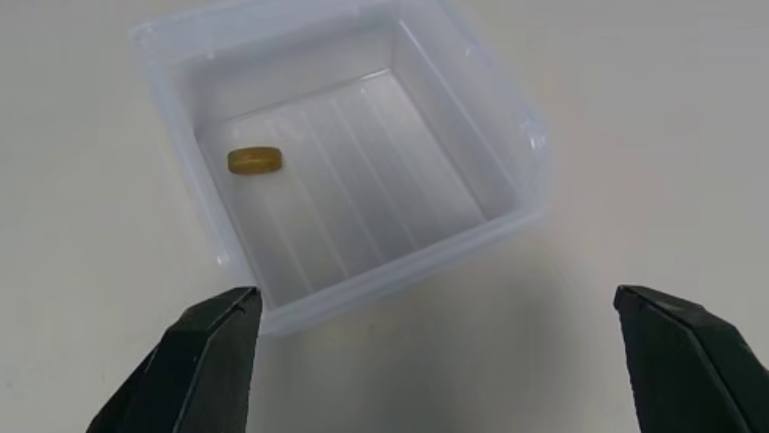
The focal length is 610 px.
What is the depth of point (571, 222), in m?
0.219
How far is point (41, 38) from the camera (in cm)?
26.1
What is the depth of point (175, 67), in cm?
21.5
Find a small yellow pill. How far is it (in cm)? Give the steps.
Position in the image: (258, 160)
Endpoints: (228, 161), (282, 161)
Size in pixels = 282 − 228 = 54 px
Physical size ≈ 1.9 cm
Distance = focal length × physical size / size in pixels = 610 × 1.9 / 54 = 21.5 cm
